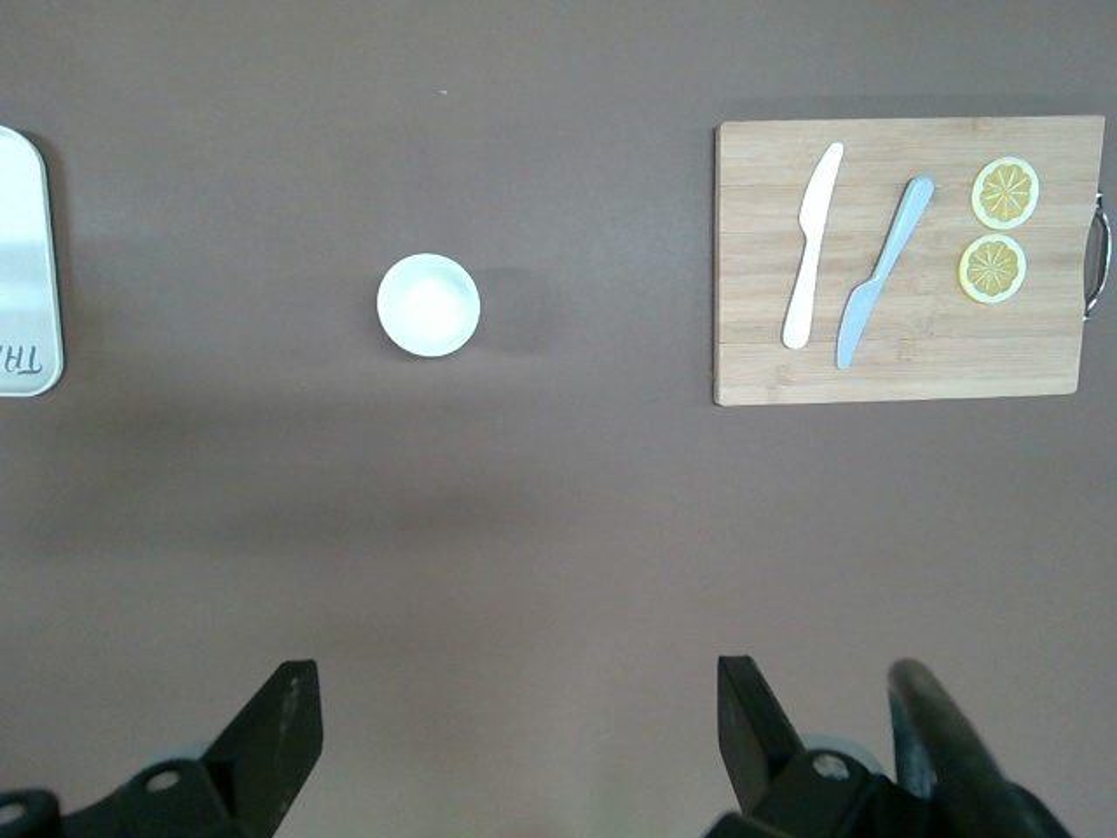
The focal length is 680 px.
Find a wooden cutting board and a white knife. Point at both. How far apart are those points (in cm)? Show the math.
Wooden cutting board: at (932, 344), depth ≈ 59.3 cm
White knife: at (815, 199), depth ≈ 56.4 cm
Offset in the image plane ≈ 16.5 cm
Depth offset = 59.3 - 56.4 = 2.9 cm
Distance = √(offset in the image plane² + depth offset²) = √(16.5² + 2.9²) = 16.8 cm
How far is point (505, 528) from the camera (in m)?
0.615
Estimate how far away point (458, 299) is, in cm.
51.2
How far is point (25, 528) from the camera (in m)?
0.602
